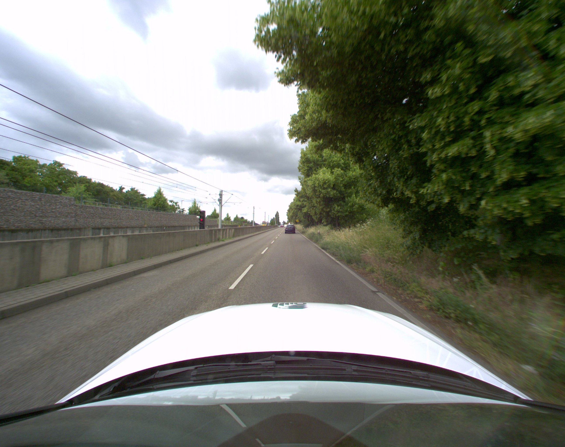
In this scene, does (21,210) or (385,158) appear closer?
(385,158)

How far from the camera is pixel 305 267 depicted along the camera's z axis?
7472 mm

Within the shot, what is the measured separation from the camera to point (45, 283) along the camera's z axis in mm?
5006

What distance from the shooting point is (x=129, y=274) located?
6.45 metres

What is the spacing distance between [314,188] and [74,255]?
1372 cm

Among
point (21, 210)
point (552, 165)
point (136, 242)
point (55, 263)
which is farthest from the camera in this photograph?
point (21, 210)

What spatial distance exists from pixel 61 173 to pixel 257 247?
161 ft

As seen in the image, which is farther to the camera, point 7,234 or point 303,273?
point 7,234

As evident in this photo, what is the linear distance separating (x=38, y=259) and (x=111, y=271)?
1700 millimetres

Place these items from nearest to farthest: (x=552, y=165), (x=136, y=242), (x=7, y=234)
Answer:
1. (x=552, y=165)
2. (x=136, y=242)
3. (x=7, y=234)

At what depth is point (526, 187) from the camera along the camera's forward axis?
263cm

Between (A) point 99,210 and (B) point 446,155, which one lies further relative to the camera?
(A) point 99,210

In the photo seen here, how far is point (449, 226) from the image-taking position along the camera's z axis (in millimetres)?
5761

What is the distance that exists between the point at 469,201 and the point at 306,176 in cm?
1585

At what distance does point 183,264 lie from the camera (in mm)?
8419

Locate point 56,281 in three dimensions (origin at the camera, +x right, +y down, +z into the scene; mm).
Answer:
(-5657, 1427, 5209)

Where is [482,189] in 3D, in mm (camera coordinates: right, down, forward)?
(2942, -483, 3169)

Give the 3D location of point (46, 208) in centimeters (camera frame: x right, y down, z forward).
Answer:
(-1521, -84, 1338)

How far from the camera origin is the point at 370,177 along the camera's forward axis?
18.5 feet

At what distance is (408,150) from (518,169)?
1.66m

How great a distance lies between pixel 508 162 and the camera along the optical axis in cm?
282

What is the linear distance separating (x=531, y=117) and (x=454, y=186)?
57.8 inches

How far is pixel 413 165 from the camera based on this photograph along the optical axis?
4.42 metres
